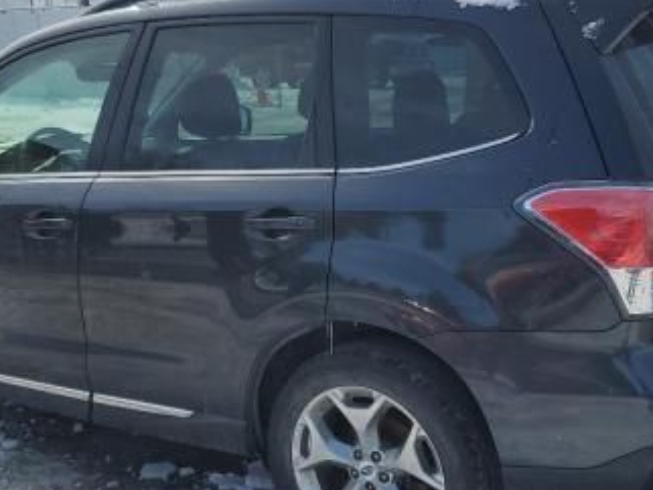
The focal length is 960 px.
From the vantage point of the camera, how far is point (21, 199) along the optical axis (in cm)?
365

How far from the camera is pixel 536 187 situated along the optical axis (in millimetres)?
2659

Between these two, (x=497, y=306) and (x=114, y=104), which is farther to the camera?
(x=114, y=104)

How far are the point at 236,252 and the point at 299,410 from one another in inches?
21.7

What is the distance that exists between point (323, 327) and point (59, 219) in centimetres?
116

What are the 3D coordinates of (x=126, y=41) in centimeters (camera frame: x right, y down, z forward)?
(-74, -76, 356)

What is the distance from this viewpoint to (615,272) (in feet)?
8.43

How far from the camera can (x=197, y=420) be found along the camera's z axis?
3339mm

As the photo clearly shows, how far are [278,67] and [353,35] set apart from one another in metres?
0.30

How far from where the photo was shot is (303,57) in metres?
3.17

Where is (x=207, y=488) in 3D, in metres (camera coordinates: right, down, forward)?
(-0.47, 0.97, 3.73)

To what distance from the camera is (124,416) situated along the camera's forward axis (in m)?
3.53

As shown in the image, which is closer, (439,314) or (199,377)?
(439,314)

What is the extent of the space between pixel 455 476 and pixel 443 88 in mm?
1155

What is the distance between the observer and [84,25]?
3703 millimetres

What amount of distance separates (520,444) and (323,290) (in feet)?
2.41

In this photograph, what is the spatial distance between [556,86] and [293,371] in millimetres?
1223

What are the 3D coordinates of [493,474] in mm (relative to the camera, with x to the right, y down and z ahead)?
(496, 684, 2852)

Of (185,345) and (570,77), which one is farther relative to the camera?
(185,345)

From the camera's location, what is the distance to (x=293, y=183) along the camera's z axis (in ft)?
9.96

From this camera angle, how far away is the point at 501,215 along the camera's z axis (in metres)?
2.68
